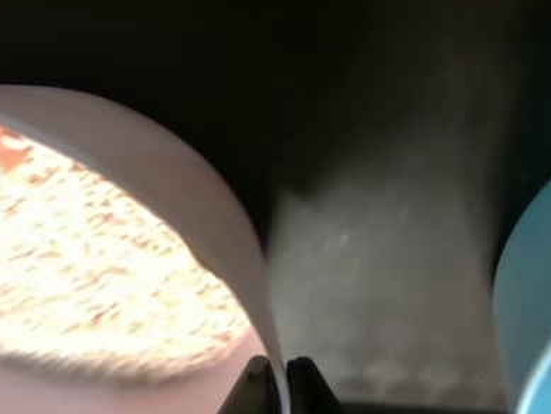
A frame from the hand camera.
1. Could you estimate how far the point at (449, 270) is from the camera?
approx. 0.126 m
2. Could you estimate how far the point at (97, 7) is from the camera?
approx. 0.098 m
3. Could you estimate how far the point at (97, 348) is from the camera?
approx. 0.139 m
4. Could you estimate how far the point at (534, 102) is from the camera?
approx. 0.103 m
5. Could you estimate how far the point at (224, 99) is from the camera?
approx. 0.107 m
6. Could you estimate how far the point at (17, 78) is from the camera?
approx. 0.107 m
